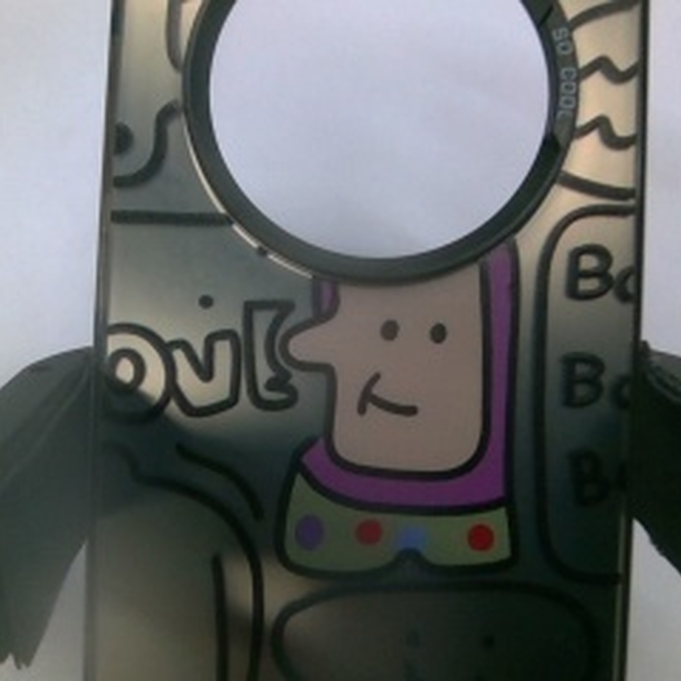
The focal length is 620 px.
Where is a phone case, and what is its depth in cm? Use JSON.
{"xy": [364, 523], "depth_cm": 7.9}
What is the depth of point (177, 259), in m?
0.08
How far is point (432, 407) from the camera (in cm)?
7.8
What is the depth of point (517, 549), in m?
0.08
